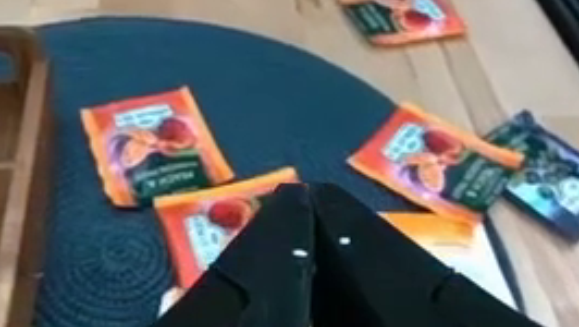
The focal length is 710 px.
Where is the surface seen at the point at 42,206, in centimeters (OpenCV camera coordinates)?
(-11.9, 2.0, 33.2)

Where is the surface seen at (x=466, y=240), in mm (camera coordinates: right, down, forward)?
(87, 37, 364)

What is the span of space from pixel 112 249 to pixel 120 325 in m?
0.04

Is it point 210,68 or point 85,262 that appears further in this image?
point 210,68

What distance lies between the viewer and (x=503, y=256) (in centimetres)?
36.9

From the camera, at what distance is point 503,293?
0.35 meters

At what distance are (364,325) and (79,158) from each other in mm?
329

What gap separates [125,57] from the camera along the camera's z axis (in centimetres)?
43.7

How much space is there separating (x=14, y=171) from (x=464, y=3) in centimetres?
35.3

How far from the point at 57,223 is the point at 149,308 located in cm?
6.7

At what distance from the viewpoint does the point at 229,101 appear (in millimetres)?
420

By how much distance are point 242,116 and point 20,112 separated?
0.13 meters

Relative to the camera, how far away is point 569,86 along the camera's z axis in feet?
1.55

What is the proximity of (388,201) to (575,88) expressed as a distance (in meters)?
0.17

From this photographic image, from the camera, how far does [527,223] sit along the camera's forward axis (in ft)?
1.27

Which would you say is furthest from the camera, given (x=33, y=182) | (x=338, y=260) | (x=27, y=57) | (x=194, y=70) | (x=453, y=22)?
(x=453, y=22)

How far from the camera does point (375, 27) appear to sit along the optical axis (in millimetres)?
485

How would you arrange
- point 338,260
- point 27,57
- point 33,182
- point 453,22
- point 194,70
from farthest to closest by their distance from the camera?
1. point 453,22
2. point 194,70
3. point 27,57
4. point 33,182
5. point 338,260

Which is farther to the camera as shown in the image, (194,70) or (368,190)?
(194,70)

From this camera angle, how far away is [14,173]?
30.4cm

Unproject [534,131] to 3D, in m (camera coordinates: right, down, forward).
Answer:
(0.143, -0.020, 0.430)

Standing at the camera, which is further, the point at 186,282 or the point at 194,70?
the point at 194,70

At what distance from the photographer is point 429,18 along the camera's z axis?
497mm
